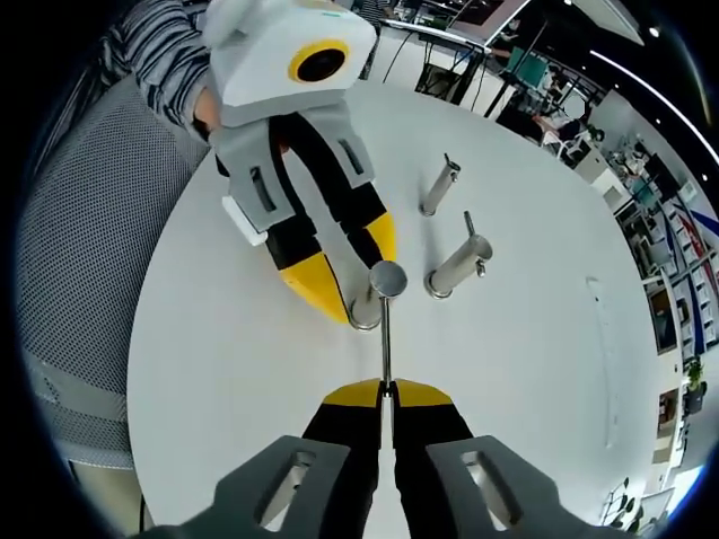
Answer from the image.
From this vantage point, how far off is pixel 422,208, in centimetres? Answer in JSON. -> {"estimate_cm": 23.0}
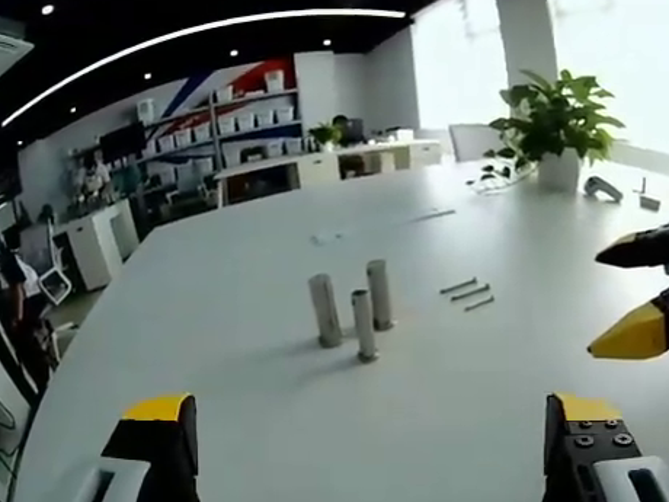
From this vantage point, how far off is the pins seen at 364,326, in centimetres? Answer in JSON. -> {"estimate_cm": 23.8}
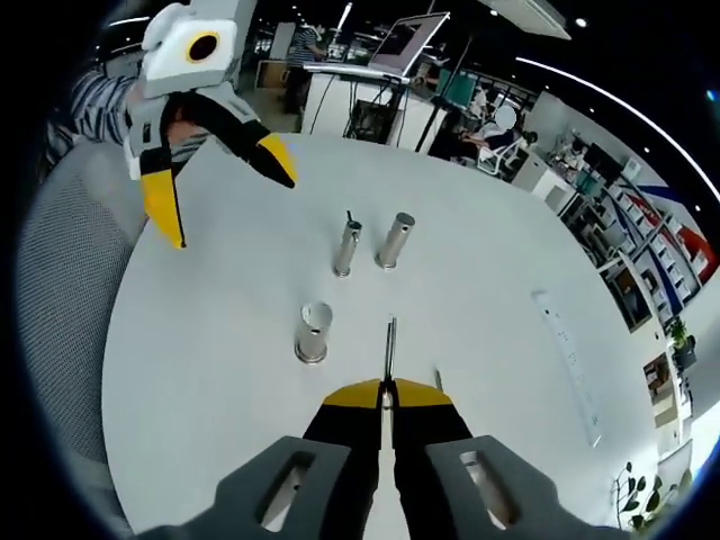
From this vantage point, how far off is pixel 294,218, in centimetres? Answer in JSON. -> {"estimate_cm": 27.4}
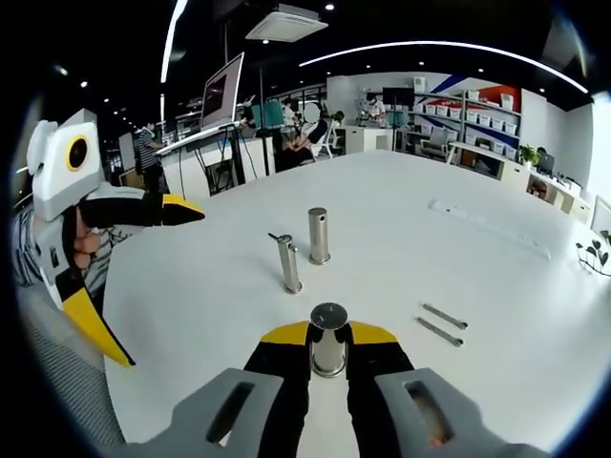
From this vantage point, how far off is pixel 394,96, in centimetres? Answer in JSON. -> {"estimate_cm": 292.2}
